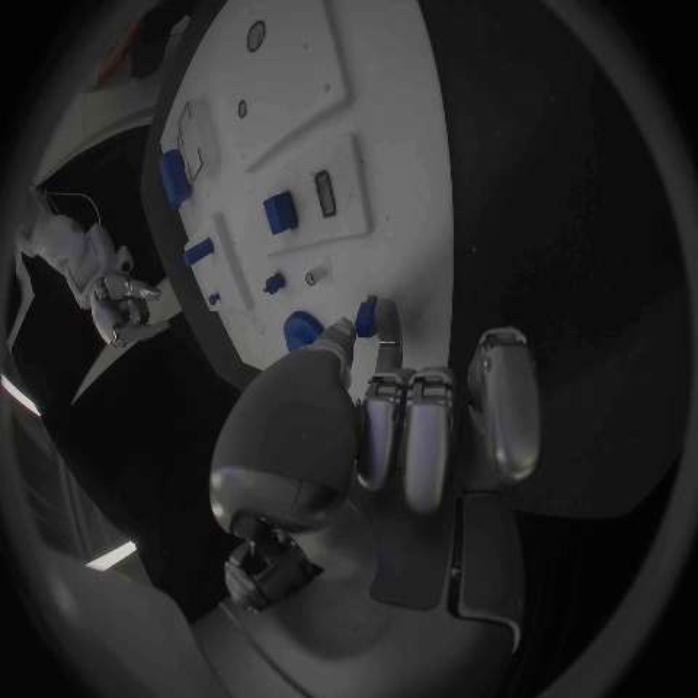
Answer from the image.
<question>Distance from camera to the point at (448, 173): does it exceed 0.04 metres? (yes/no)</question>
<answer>Yes</answer>
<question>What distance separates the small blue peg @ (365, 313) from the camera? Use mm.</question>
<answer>137</answer>
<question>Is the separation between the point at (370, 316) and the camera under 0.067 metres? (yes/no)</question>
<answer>No</answer>
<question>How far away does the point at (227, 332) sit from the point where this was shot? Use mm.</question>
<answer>357</answer>
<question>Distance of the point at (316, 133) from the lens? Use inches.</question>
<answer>3.8</answer>
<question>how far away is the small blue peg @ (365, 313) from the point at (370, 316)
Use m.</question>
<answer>0.003</answer>
